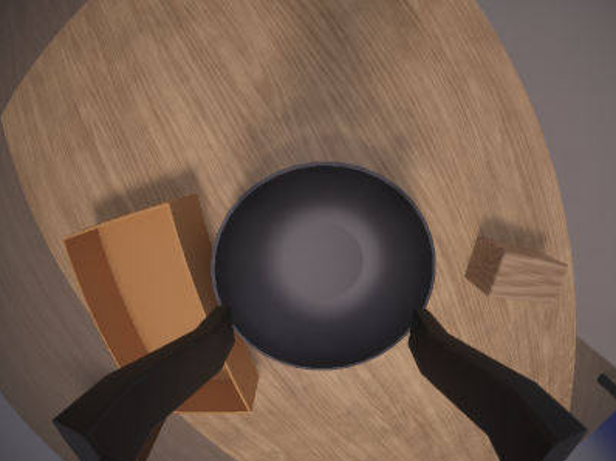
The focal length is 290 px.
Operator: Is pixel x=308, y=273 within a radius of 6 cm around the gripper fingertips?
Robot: No
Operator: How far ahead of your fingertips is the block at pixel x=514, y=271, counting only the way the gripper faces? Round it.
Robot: 9 cm
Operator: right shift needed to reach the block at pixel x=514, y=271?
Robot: Yes
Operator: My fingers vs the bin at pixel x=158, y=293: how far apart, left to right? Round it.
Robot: Left: 18 cm
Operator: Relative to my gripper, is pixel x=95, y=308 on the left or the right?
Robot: Left
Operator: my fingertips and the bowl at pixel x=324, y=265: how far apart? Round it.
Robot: 14 cm
